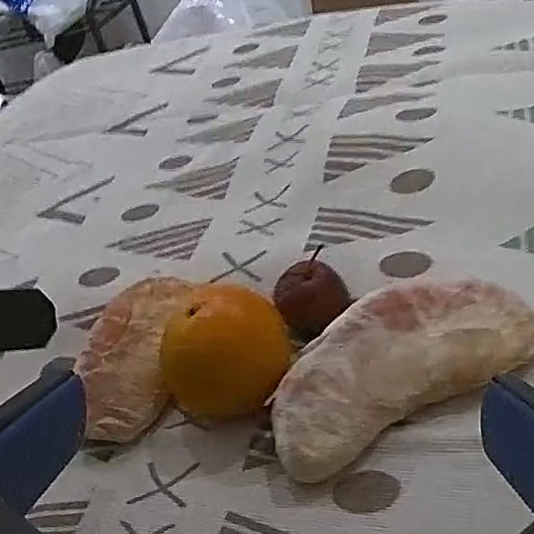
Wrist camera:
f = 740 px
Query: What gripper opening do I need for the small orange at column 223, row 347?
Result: Approximately 3.8 cm.
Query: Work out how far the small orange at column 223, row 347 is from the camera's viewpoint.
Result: 21.6 cm.
